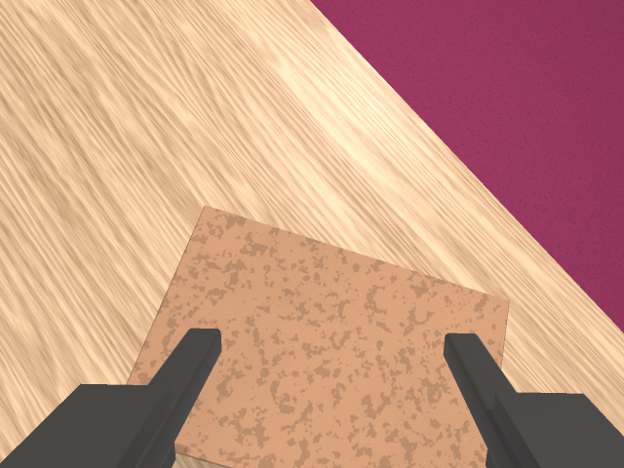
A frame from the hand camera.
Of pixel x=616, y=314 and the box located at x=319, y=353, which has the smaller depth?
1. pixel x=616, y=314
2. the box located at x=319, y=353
2.
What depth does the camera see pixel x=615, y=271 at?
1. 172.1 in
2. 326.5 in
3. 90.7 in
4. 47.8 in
4.
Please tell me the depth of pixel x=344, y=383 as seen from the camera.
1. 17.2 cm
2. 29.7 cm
1.
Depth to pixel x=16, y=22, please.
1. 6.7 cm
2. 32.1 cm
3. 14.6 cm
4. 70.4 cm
2.
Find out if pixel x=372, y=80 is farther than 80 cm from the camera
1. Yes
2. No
2.
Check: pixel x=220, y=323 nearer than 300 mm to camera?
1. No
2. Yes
2.
